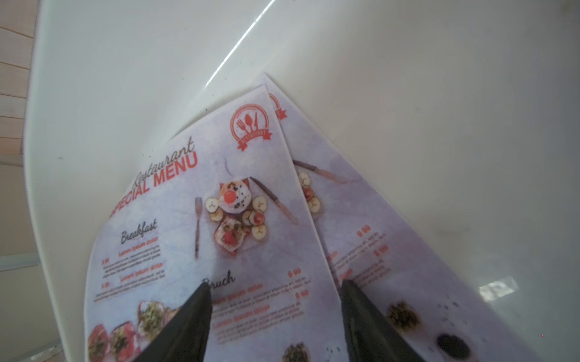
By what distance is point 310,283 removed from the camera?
0.298 ft

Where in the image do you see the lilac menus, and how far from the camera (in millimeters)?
(250,219), 99 millimeters

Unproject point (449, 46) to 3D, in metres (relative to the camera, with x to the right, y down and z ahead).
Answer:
(0.060, -0.043, 0.070)

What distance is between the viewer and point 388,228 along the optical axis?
8.7 centimetres

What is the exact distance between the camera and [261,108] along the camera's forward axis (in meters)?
0.11

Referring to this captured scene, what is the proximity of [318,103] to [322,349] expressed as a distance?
0.333 ft

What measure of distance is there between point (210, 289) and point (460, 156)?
0.12 metres

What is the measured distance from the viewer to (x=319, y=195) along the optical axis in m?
0.10

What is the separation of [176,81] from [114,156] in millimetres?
66

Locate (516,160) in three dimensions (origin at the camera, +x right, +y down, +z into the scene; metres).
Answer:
(0.077, -0.006, 0.065)

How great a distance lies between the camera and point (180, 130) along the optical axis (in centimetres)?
13.3

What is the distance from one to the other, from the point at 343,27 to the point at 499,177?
78 millimetres

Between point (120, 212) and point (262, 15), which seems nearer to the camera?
point (262, 15)

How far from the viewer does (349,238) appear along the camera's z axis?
0.311 ft

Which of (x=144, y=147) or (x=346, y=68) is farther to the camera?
(x=144, y=147)

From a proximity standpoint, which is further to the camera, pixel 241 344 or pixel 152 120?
pixel 152 120

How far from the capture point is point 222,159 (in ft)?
0.35

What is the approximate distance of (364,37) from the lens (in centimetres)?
8.3
